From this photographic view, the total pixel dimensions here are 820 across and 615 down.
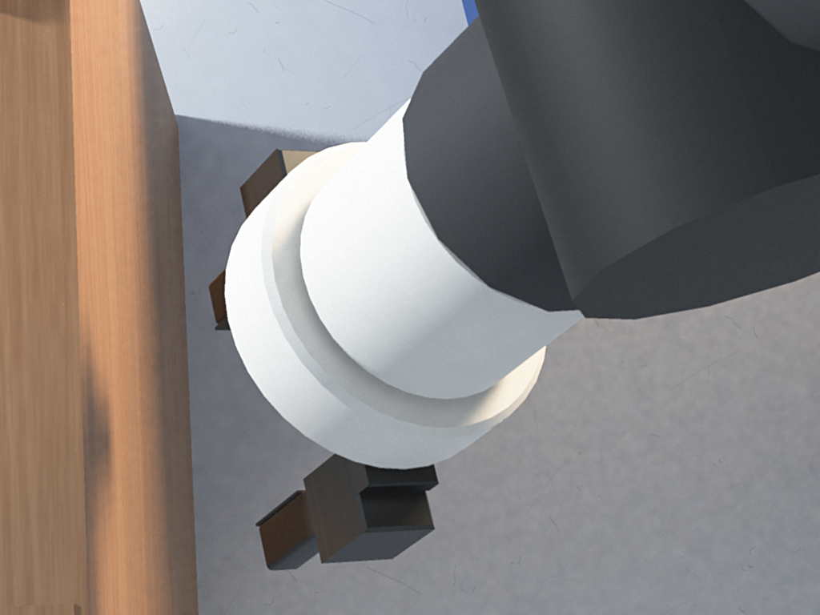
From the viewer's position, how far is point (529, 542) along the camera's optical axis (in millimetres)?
933

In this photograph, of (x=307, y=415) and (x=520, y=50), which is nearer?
(x=520, y=50)

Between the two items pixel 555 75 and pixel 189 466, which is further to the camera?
pixel 189 466

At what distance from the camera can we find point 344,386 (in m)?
0.554

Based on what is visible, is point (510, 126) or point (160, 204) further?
point (160, 204)

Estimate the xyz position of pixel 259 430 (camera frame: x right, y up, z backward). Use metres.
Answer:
(-0.062, -0.051, -0.944)

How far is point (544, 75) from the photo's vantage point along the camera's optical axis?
0.455 metres

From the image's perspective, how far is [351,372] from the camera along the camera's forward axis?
21.93 inches

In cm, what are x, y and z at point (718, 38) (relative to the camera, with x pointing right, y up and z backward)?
(5.8, 5.1, -43.2)

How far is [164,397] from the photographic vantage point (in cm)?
83.7

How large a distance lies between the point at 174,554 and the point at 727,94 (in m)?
0.454

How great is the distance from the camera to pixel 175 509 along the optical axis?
2.803ft

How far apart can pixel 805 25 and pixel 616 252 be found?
0.056 metres

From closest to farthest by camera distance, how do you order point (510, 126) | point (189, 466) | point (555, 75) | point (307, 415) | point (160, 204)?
point (555, 75) < point (510, 126) < point (307, 415) < point (160, 204) < point (189, 466)

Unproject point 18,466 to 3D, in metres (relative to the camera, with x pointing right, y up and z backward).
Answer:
(-0.102, -0.042, -0.600)

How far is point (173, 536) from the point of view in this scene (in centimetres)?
83.8

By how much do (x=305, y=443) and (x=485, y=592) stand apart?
96mm

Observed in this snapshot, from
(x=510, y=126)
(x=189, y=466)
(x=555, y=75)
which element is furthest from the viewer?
(x=189, y=466)

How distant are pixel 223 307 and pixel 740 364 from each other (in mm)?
353

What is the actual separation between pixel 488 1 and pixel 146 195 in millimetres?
360

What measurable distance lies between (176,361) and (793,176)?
50.1 centimetres

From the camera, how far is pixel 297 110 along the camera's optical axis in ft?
3.208

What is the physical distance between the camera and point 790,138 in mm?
427
